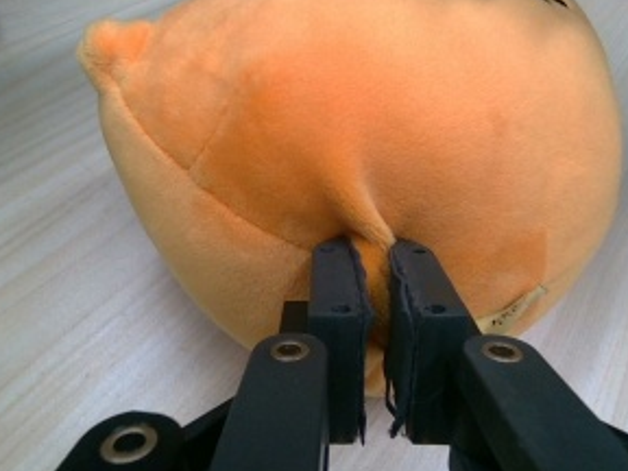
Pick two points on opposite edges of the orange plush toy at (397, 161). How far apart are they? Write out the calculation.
Actual span: about 12.3 cm
Opposite edges: (121, 173), (620, 152)
Apparent span = sqrt((620 - 121)^2 + (173 - 152)^2) = 499 px
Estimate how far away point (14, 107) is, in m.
0.199
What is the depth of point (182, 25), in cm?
10.1
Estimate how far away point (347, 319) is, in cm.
7.0
